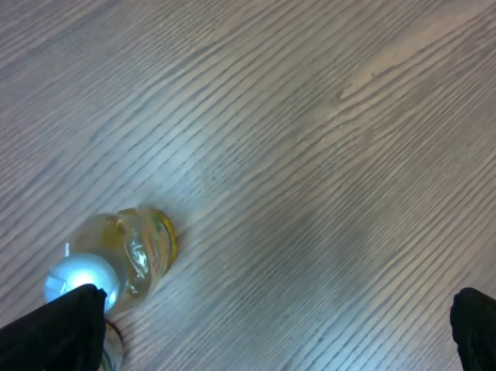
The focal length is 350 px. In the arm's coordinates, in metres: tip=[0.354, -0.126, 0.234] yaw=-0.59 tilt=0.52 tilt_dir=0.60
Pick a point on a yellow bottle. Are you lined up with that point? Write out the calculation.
Yellow bottle: pixel (120, 253)
Spot straight below the gripper: (235, 227)
Offset right in the image ≈ -0.068 m
Offset up in the image ≈ -0.001 m
Image right, in the arm's axes = (cos(yaw), sin(yaw)) = (cos(-0.59), sin(-0.59)) = (0.831, -0.556)
Image up, in the arm's axes = (-sin(yaw), cos(yaw)) = (0.556, 0.831)
Move = offset right * image right + offset up * image up = -0.068 * (0.831, -0.556) + (-0.001) * (0.556, 0.831) = (-0.057, 0.037) m
New position = tip + move = (0.354, -0.126) + (-0.057, 0.037) = (0.297, -0.089) m
Distance to move = sqrt((-0.057)^2 + 0.037^2) = 0.068 m
Lined up (within 0.02 m)? 0.068 >= 0.02, so no
